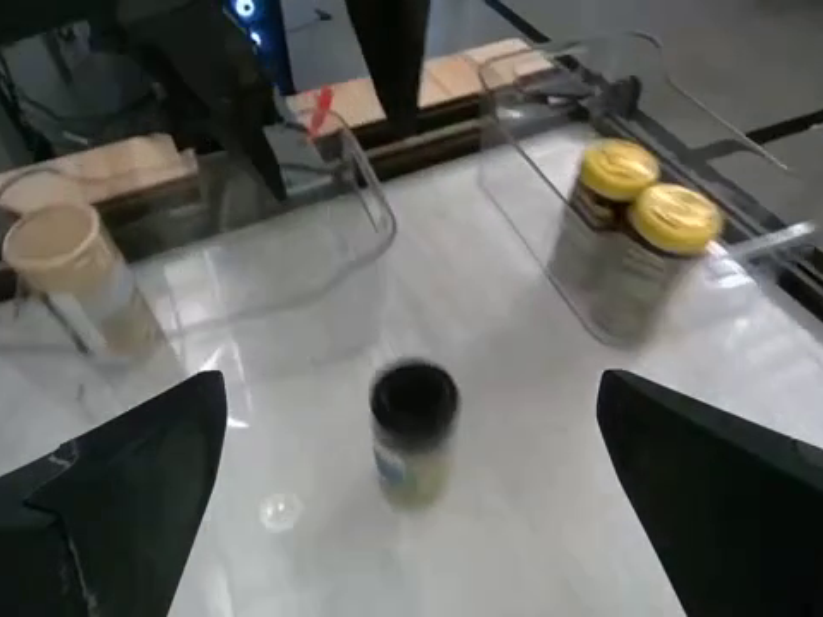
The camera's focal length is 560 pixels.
Q1. Moving your eyes downward from the top of the picture, which do you hit first: the olive-labelled jar @ <674, 220> or the black-lidded jar @ <415, 393>?
A1. the olive-labelled jar

Q2. After mirroring the image left-to-right, would the black-lidded jar @ <415, 393> sit to the right or left of the olive-labelled jar @ <674, 220>?
A2. right

Q3. If the olive-labelled jar @ <674, 220> is dragged toward the black-lidded jar @ <415, 393>, which side of the olive-labelled jar @ <674, 220> trails, right or left?
A3. right

